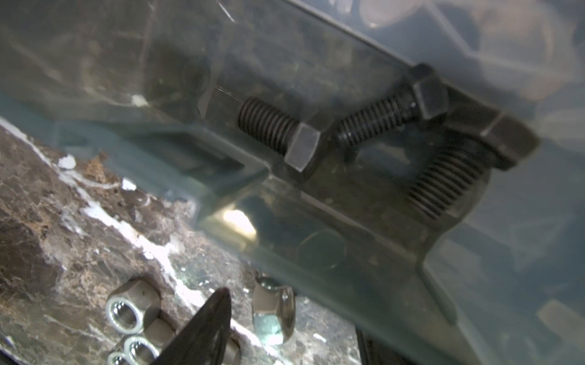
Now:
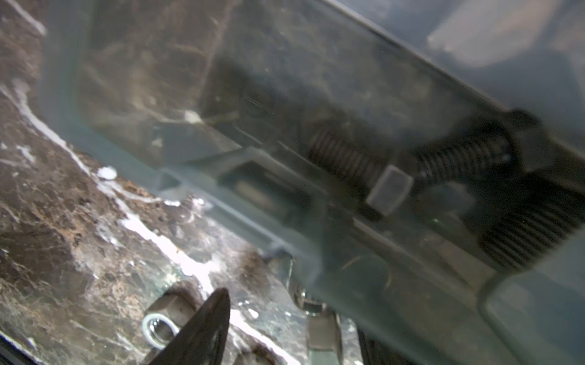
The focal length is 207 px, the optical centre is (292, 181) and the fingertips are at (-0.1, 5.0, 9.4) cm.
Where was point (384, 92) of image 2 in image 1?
[311, 61]
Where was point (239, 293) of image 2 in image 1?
[199, 273]
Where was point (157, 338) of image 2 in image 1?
[120, 321]
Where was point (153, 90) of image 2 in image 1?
[102, 77]
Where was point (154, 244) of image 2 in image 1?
[115, 230]
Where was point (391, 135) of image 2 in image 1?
[321, 103]
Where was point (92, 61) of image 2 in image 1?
[41, 51]
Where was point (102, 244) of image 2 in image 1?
[68, 234]
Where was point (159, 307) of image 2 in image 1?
[121, 291]
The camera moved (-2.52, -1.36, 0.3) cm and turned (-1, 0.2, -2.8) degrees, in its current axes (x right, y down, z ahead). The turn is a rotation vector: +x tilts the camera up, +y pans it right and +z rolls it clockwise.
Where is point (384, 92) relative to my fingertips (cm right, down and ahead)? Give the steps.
Same point in image 1: (311, 61)
Lens distortion: small
Corrected for the turn = (311, 61) rotated by (1, -0.2, 2.8) degrees = (316, 57)
Parallax in x = 316 - 384 = -68 px
Pixels from centre = 316 - 292 = 24 px
Depth = (focal length * move right - pixels from centre * move ahead) / parallax = (207 * (-2.52) - 24 * 0.3) / (-68) = (-521.64 - 7.2) / (-68) = -528.84 / (-68) = 7.8 cm
Right of the camera ~ 3.5 cm
Down from the camera ~ -3.1 cm
Offset = (right, down, depth) - fingertips = (3.5, -3.1, 7.8) - (-0.1, 5.0, 9.4) = (3.6, -8.1, -1.6) cm
If I closed now, would that point be between the fingertips? no
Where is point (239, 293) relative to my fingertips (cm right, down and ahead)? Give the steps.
Same point in image 1: (199, 273)
Lens distortion: small
Corrected for the turn = (199, 273) rotated by (1, -0.2, 2.8) degrees = (195, 264)
Parallax in x = 195 - 239 = -44 px
Pixels from centre = 195 - 292 = -97 px
Depth = (focal length * move right - pixels from centre * move ahead) / parallax = (207 * (-2.52) - (-97) * 0.3) / (-44) = (-521.64 - (-29.1)) / (-44) = -492.54 / (-44) = 11.2 cm
Right of the camera ~ -2.8 cm
Down from the camera ~ 5.7 cm
Offset = (right, down, depth) - fingertips = (-2.8, 5.7, 11.2) - (-0.1, 5.0, 9.4) = (-2.7, 0.7, 1.8) cm
If I closed now, would that point be between the fingertips? maybe
